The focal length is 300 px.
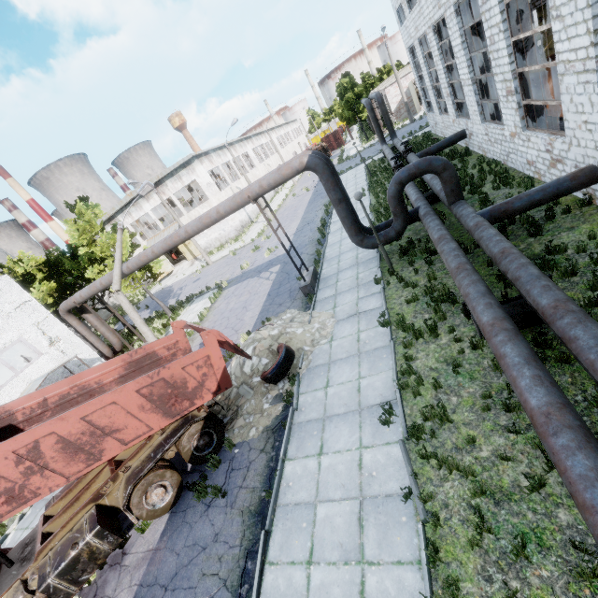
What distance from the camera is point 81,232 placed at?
61.6 ft

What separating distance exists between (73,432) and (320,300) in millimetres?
9232

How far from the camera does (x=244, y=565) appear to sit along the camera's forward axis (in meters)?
5.89

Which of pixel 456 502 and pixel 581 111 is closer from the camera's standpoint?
pixel 456 502

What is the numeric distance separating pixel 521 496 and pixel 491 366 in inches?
103

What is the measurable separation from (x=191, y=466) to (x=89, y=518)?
255 centimetres

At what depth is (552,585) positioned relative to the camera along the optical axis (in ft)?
12.5

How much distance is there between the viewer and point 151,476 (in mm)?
7648

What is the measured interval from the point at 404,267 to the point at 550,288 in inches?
236

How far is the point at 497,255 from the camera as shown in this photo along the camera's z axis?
7.47m

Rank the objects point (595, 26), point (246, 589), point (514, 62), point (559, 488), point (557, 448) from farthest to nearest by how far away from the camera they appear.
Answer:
point (514, 62)
point (595, 26)
point (246, 589)
point (559, 488)
point (557, 448)

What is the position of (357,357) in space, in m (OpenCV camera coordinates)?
(1.76, 1.76, 9.00)

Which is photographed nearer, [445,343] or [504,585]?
[504,585]

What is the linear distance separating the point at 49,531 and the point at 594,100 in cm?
1723

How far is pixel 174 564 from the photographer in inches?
265

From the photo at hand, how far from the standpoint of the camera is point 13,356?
28703mm

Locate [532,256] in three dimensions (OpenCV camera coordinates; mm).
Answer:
(6676, -1217, 8562)

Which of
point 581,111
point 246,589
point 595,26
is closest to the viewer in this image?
point 246,589

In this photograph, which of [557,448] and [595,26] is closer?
[557,448]

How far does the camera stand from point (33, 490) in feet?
20.0

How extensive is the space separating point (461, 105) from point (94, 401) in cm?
2400

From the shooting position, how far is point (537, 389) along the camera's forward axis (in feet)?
14.7

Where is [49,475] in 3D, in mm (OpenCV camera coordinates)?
(-5202, 3679, 6246)
